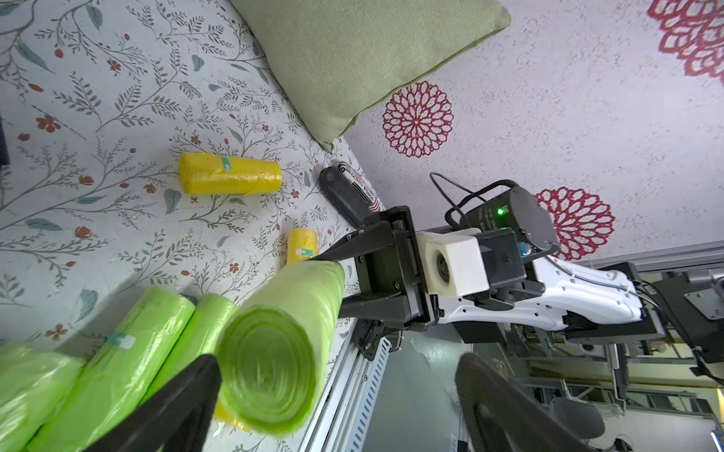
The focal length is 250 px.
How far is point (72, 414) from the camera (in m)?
0.19
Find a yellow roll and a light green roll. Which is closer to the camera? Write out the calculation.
Yellow roll: pixel (212, 174), depth ≈ 32.6 cm
Light green roll: pixel (197, 342), depth ≈ 25.8 cm
Compare the depths: 25.8 < 32.6
Closer to the camera: light green roll
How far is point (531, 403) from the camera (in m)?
0.07
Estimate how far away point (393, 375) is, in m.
0.54
